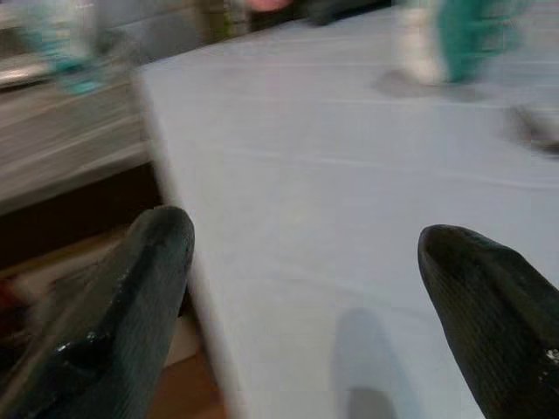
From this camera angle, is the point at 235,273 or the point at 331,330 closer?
the point at 331,330

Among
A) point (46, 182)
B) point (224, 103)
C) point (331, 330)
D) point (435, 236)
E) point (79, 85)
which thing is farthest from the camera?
point (79, 85)

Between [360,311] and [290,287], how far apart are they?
0.129ft

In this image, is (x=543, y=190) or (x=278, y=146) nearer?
(x=543, y=190)

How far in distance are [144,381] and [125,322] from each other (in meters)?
0.02

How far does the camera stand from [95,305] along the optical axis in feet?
0.20

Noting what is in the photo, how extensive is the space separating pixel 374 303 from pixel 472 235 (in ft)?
0.32

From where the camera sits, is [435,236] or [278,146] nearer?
[435,236]

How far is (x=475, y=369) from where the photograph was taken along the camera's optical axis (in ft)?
0.24

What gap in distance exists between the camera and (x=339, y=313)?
0.576ft

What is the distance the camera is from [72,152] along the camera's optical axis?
1.262ft

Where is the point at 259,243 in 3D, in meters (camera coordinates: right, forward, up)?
(-0.016, 0.224, -0.021)

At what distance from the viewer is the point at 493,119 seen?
11.44 inches

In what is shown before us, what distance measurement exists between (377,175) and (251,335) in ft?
0.48

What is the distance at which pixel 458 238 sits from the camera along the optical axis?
88mm

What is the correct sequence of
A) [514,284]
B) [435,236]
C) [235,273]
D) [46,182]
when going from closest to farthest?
[514,284]
[435,236]
[235,273]
[46,182]

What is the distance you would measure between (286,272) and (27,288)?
0.97 metres

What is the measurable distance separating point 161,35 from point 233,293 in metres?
0.90

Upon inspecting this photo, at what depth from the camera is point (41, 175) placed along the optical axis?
0.36m

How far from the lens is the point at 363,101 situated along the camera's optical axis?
14.01 inches

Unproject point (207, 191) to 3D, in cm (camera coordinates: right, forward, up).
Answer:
(-6.2, 28.0, 1.4)

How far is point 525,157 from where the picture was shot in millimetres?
246

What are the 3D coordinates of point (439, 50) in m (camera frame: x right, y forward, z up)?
(0.140, 0.324, 0.145)
